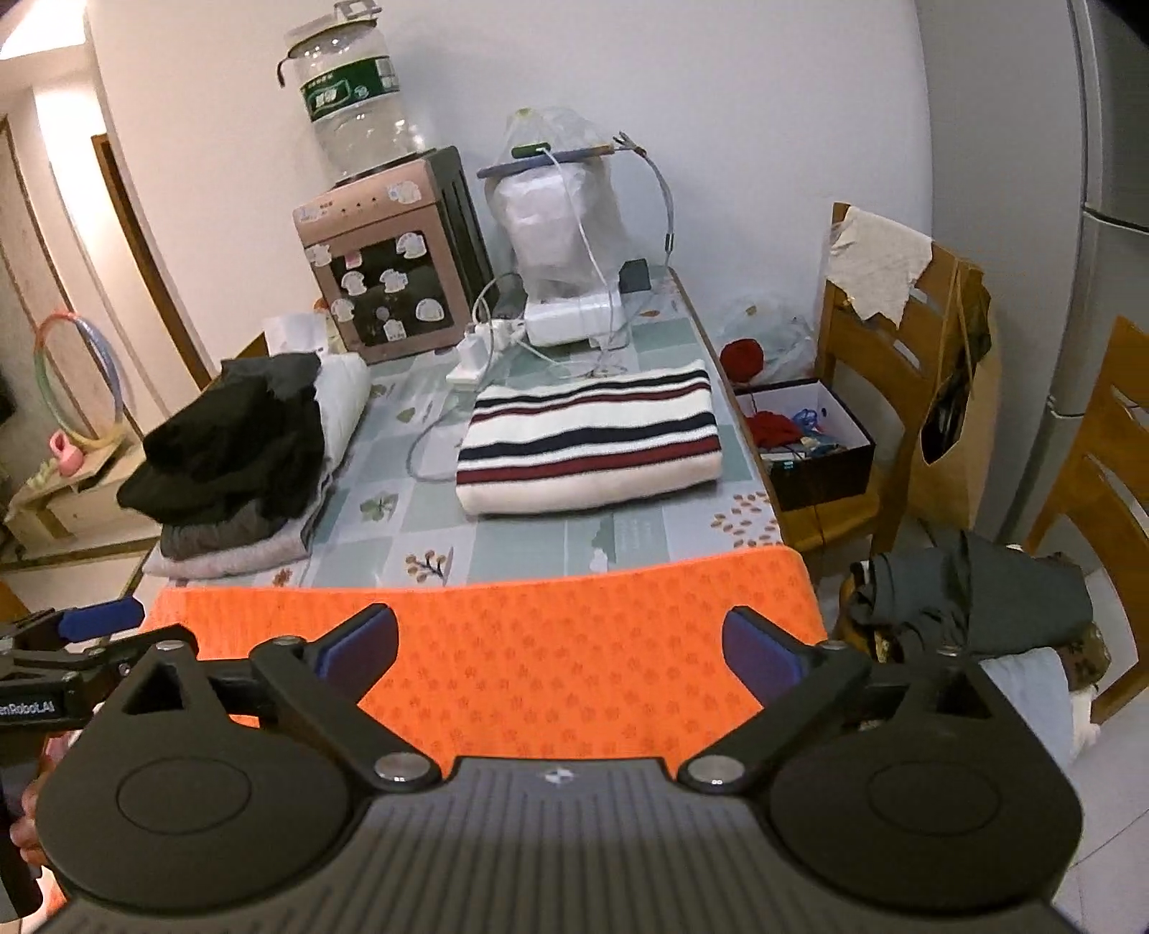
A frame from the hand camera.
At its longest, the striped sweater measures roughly twenty-seven centimetres.
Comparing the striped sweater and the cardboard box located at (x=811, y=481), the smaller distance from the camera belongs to the striped sweater.
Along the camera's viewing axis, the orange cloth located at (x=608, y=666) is forty-one centimetres out.
